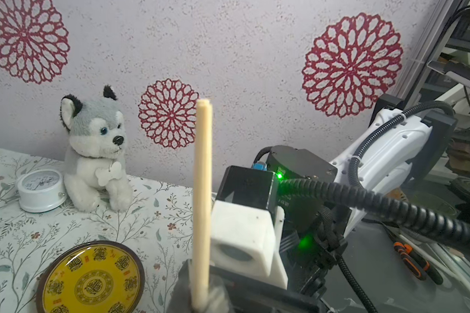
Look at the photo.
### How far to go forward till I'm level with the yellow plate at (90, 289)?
Approximately 0.198 meters.

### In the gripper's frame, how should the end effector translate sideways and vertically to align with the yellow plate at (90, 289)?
0.183 meters left; 0.279 meters down.

